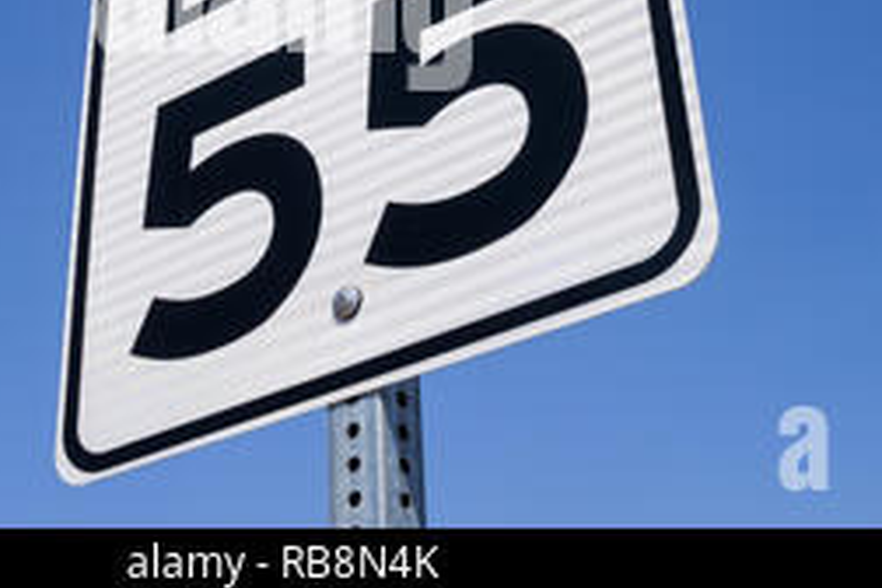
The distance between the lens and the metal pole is 2.1 meters.
